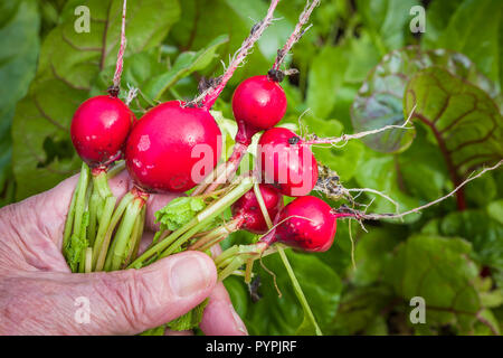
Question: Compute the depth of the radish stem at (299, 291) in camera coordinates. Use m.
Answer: ~0.242 m

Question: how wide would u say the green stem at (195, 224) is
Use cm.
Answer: ~0.5 cm

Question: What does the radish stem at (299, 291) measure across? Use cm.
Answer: ~0.3 cm

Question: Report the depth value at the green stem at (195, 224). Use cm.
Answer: ~23.8 cm

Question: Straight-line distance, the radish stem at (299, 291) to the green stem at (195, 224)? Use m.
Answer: ~0.050 m

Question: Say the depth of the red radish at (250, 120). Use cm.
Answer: ~23.8 cm

